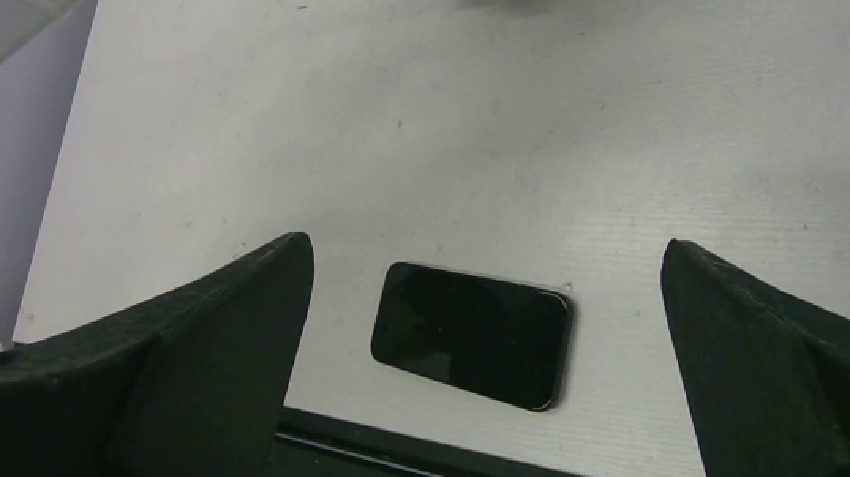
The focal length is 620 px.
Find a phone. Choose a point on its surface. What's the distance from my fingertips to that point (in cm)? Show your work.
Where the fingertips would meet: at (486, 248), depth: about 14.9 cm
Phone: at (487, 337), depth: about 39.3 cm
Forward = object depth - fingertip depth = 39.3 - 14.9 = 24.4 cm
Right of the fingertips: about -0.4 cm
Down from the fingertips: about 8.7 cm
Distance = sqrt(forward^2 + right^2 + down^2) = sqrt(24.4^2 + (-0.4)^2 + 8.7^2) = 25.9 cm
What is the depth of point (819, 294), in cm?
31.2
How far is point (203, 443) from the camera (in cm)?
9.3
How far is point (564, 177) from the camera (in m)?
0.399
